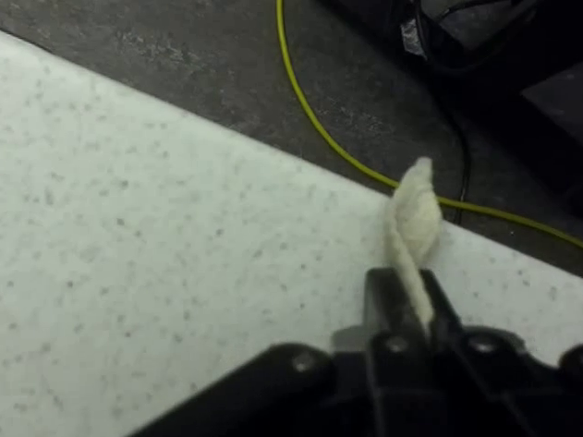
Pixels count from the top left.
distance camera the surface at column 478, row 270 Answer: Somewhere near 17.6 cm.
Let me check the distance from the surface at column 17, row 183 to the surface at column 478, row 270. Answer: That's roughly 11.8 cm.
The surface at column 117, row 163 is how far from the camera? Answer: It's 16.9 cm away.
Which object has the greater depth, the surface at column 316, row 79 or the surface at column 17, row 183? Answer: The surface at column 316, row 79 is further away.
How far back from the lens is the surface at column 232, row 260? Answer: About 17.0 cm.
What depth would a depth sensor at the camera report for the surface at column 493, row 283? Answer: The surface at column 493, row 283 sits about 17.6 cm away.
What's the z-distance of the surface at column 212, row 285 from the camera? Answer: The depth is 16.9 cm.
